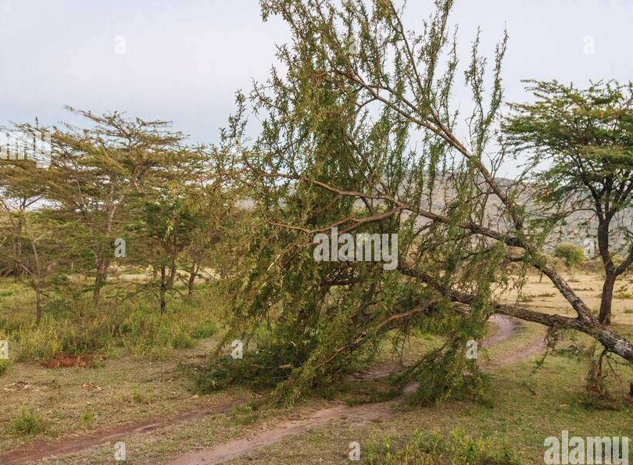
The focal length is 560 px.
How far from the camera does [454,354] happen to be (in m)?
8.85

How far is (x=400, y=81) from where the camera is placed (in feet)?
30.2

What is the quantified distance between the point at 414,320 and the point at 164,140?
13.0 m

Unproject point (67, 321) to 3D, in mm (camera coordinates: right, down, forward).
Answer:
(-6301, 2294, 14465)

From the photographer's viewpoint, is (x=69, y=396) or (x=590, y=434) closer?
(x=590, y=434)

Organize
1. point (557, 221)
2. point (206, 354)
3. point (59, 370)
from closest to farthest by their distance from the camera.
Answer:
point (59, 370) → point (206, 354) → point (557, 221)

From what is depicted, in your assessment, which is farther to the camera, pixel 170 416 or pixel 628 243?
pixel 628 243

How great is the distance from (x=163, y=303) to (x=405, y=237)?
34.9 feet

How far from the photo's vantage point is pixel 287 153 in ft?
30.1

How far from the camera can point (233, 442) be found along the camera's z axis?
7.29 meters

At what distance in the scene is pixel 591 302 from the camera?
28.3 meters

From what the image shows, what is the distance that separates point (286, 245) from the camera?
8423 mm

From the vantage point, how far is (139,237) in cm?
1731

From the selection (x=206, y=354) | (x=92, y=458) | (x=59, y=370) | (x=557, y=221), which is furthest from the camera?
(x=557, y=221)

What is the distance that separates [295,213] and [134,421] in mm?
3964

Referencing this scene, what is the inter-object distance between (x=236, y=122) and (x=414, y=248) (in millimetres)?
3713

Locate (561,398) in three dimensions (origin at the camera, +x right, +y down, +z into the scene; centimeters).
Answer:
(431, 290, 928)

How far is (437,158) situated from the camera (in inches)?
371

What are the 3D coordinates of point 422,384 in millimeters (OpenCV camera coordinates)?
(1781, 2557, 9045)

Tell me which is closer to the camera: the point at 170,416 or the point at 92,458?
the point at 92,458

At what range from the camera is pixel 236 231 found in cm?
861

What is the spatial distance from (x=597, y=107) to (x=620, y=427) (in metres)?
12.3

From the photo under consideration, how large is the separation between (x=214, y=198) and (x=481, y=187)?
15.5 ft
